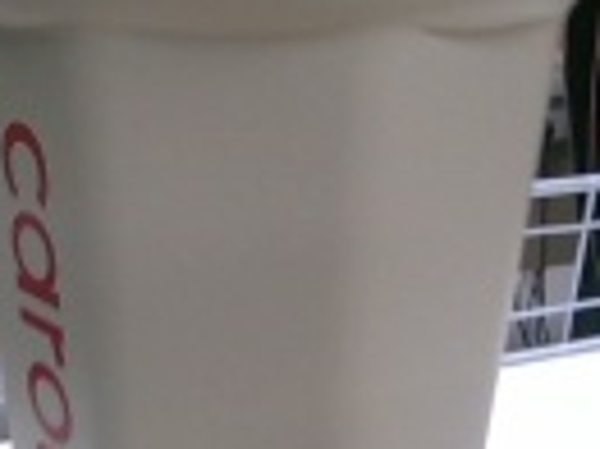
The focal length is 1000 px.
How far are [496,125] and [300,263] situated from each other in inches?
1.22

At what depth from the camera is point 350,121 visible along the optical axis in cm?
11.9

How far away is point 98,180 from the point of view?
0.122m

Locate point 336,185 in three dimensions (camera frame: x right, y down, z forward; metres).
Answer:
(0.004, -0.004, 0.121)

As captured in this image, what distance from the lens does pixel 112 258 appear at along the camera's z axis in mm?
124

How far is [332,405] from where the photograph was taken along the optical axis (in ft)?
0.427

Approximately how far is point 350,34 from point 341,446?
54 mm

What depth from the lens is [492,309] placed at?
0.144 meters

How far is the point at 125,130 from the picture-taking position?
119 millimetres

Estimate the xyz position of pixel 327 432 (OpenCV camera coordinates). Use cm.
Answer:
(0.3, 2.8, 13.1)

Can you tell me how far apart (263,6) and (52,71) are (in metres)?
0.028

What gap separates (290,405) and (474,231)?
0.033m

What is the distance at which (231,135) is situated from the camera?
0.117m

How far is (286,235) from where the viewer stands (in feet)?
0.399

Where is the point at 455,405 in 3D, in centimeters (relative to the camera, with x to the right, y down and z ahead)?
(2.2, 2.6, 14.3)

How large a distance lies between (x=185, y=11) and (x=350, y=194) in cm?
2.9

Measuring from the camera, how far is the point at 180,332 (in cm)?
12.5

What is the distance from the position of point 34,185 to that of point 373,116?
0.144 feet
